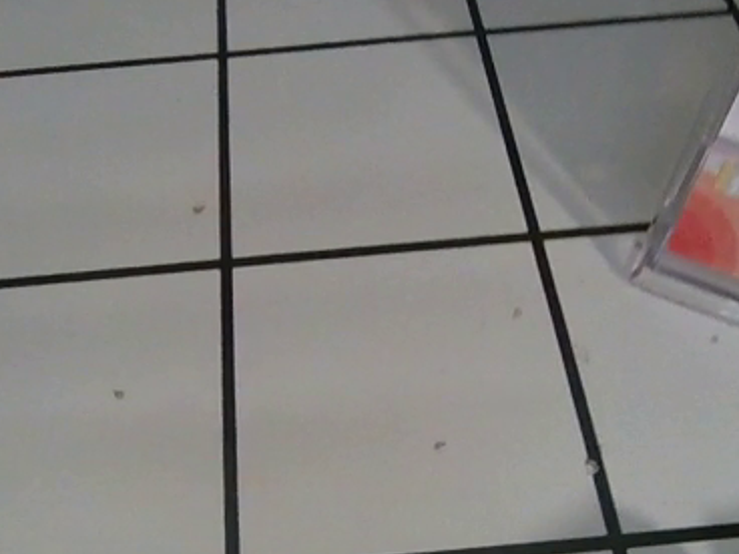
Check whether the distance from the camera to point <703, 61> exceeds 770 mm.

Nope

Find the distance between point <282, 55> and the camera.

Approx. 312 mm

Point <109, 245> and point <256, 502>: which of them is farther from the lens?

Point <109, 245>

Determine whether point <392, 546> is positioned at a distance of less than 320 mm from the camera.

Yep

